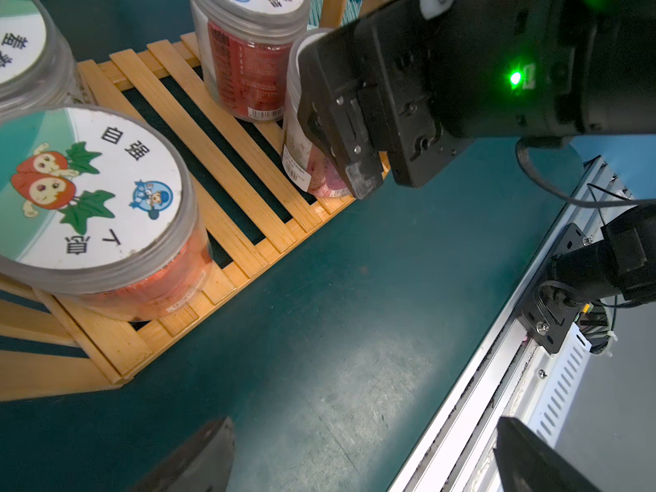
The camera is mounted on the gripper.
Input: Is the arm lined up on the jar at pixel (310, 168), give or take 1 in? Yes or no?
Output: no
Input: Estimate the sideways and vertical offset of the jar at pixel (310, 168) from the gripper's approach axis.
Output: left 1.7 in and up 2.1 in
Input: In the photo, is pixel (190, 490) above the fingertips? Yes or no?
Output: no
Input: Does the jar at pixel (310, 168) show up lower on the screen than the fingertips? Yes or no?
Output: no
